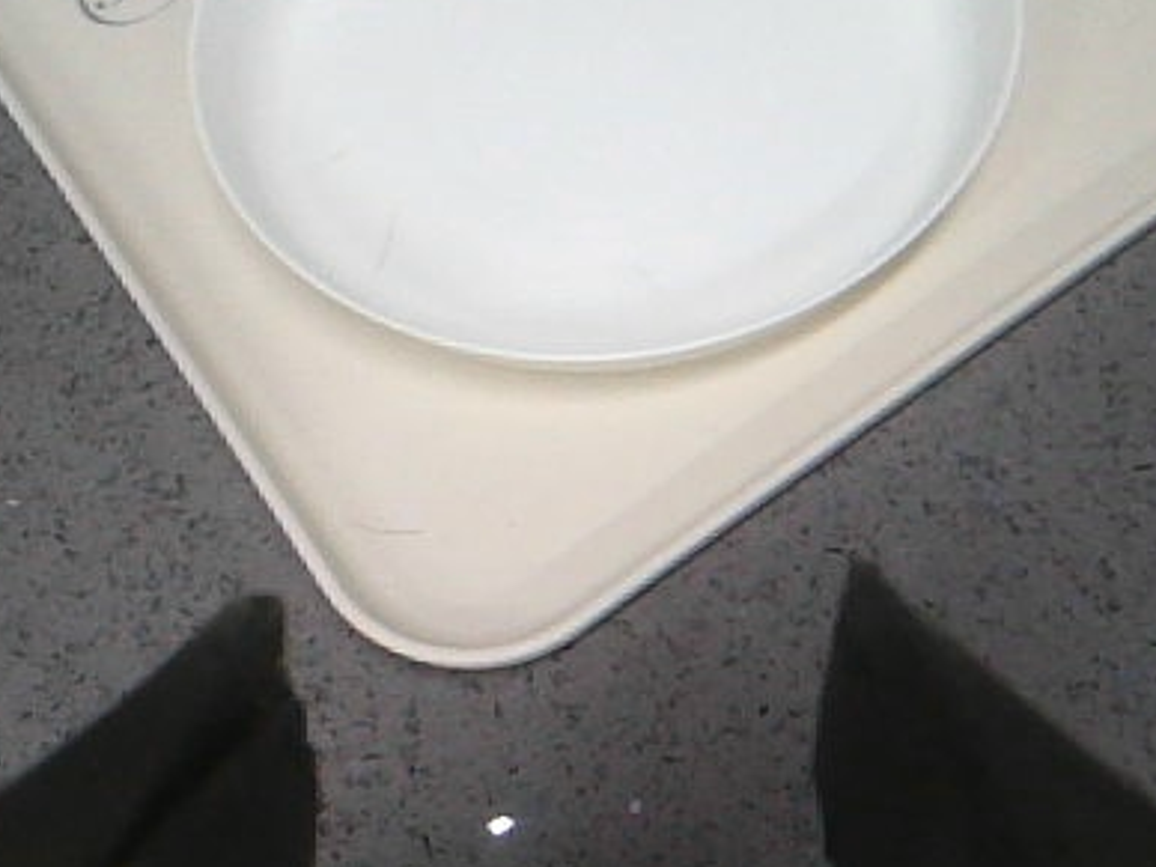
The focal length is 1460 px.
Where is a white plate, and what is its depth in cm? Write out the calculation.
Position in the image: (606, 37)
Edge pixels: (195, 43), (1017, 43)
Apparent size = 1017 - 195 = 822 px
Real size ≈ 18.1 cm
Distance from the camera = focal length × real size / apparent size = 1460 × 18.1 / 822 = 32.1 cm
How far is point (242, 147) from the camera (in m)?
0.323
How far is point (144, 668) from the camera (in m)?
0.280
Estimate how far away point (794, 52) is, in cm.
33.3
